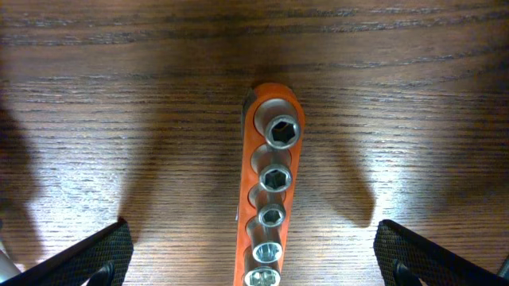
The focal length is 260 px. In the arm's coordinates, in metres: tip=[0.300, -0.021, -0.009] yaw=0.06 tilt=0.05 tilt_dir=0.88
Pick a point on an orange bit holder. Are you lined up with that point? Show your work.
Orange bit holder: at (267, 91)
Where the gripper would land: (252, 234)
Gap right in the image ~ 0.003 m
Gap up in the image ~ 0.055 m
Image right, in the arm's axes = (cos(yaw), sin(yaw)) = (cos(0.06), sin(0.06)) = (0.998, 0.060)
Image up, in the arm's axes = (-sin(yaw), cos(yaw)) = (-0.060, 0.998)
Move = gap right * image right + gap up * image up = 0.003 * (0.998, 0.060) + 0.055 * (-0.060, 0.998) = (0.000, 0.055) m
Goal = tip + move = (0.300, -0.021) + (0.000, 0.055) = (0.300, 0.034) m
Distance to move = sqrt(0.000**2 + 0.055**2) = 0.055 m
Lined up (within 0.02 m)? 0.055 >= 0.02, so no
